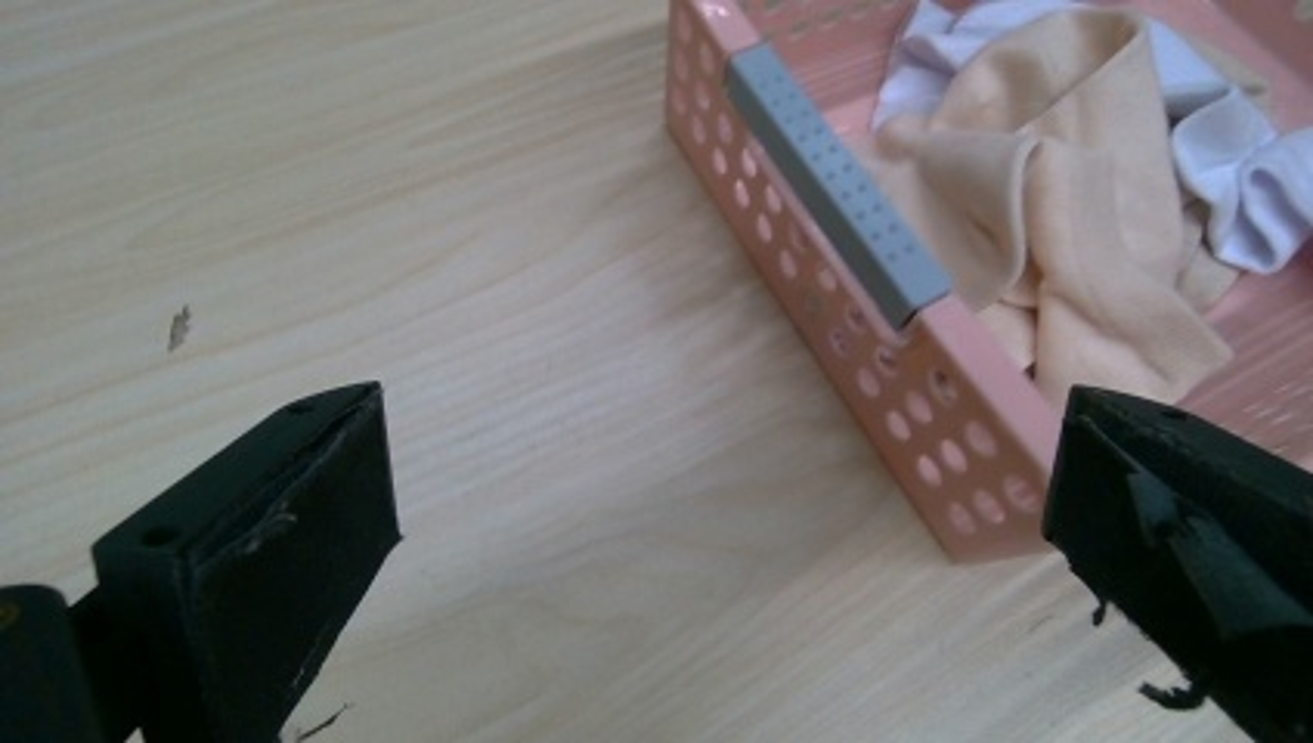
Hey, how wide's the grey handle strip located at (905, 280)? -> 1.4 centimeters.
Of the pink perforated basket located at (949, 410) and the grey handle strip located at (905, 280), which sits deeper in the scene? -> The pink perforated basket.
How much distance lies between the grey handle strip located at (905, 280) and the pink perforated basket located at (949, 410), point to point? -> 4.3 centimeters.
